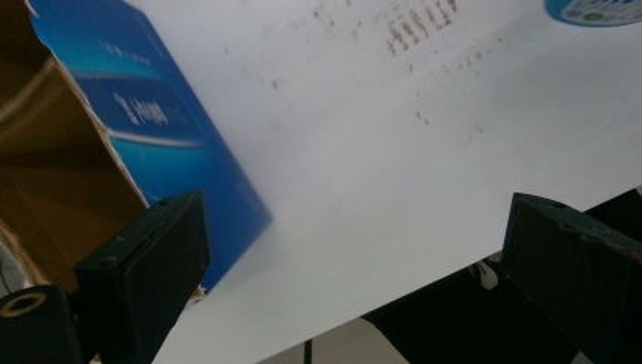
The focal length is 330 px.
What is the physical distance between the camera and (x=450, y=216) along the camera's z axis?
1.098 ft

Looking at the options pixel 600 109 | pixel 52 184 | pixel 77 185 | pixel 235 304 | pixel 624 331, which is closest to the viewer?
pixel 624 331

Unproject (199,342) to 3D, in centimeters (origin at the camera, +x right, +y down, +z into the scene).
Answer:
(-14.5, 18.8, 38.6)

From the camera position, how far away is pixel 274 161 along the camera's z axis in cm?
34.0

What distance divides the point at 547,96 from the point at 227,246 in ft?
1.04

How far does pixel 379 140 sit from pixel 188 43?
0.21 m

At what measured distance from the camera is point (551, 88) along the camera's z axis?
1.006 ft

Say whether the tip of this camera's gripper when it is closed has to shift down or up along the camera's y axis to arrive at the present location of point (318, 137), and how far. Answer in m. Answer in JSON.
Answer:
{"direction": "up", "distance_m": 0.053}

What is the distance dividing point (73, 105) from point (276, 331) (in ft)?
0.96

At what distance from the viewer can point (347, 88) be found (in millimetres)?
322

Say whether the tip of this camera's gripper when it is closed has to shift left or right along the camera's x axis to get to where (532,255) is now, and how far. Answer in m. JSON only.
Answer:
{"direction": "right", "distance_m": 0.044}

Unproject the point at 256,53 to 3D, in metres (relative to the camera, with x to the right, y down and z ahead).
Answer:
(-0.064, -0.127, 0.323)

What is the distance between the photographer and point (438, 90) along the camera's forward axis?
31.5cm

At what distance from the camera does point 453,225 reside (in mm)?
336

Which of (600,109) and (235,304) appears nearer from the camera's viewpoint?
(600,109)

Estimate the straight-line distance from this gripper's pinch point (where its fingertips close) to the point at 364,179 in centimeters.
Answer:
22.5

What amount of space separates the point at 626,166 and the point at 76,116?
474 millimetres

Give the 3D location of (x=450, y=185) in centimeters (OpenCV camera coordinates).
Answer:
(12.9, 0.3, 32.9)

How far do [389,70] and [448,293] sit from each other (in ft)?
0.99

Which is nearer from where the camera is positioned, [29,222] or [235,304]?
[29,222]

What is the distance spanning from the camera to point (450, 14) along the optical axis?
30.3 centimetres

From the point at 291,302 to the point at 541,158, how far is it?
0.974ft

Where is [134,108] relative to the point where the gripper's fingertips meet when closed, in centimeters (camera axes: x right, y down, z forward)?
(-13.4, -5.7, 10.4)

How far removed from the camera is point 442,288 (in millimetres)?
439

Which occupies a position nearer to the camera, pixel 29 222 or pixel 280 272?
pixel 29 222

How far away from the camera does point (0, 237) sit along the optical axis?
0.653 feet

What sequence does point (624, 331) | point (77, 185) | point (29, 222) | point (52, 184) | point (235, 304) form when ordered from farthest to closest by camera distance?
point (235, 304) > point (77, 185) > point (52, 184) > point (29, 222) > point (624, 331)
